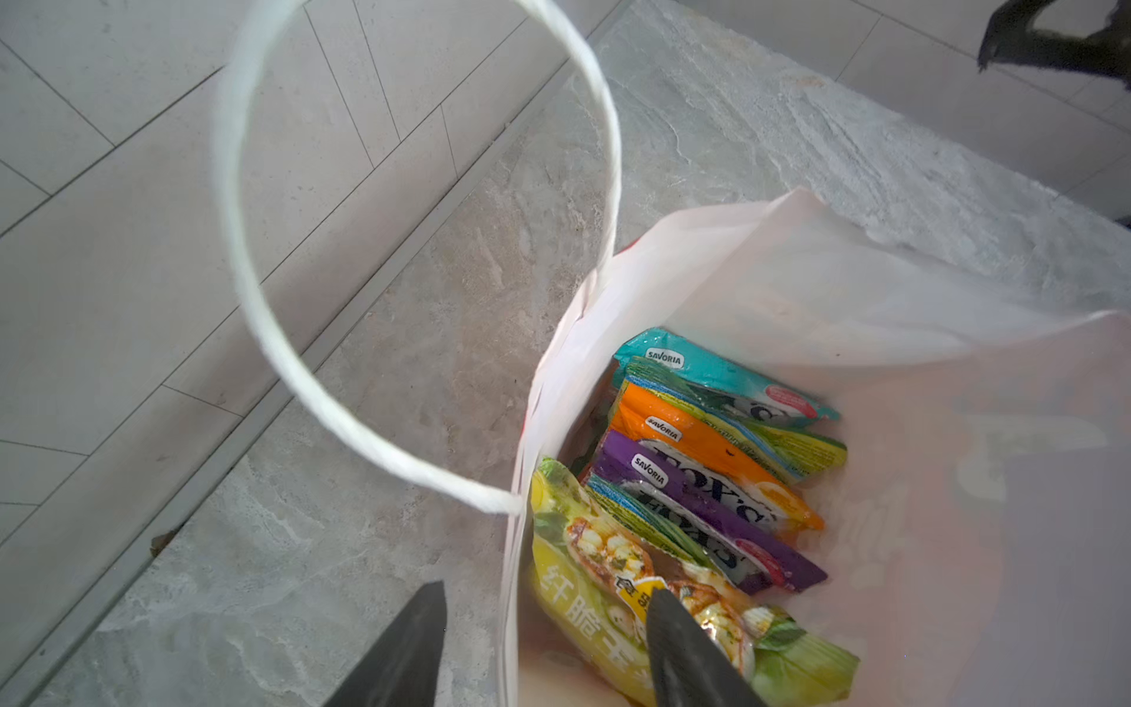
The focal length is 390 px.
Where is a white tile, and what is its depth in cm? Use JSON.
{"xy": [103, 504], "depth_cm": 30.2}
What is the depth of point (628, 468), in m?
0.249
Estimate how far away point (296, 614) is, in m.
0.307
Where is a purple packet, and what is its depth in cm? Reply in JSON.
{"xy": [760, 563], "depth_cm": 23.2}
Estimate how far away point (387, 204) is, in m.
0.401
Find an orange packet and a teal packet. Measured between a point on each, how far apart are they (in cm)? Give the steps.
Orange packet: pixel (720, 469), depth ~ 24.8 cm
Teal packet: pixel (760, 399), depth ~ 26.6 cm
Offset across the image ~ 5.3 cm
Depth offset = 26.6 - 24.8 = 1.8 cm
Total distance = sqrt(offset across the image**2 + depth offset**2) = sqrt(5.3**2 + 1.8**2) = 5.6 cm
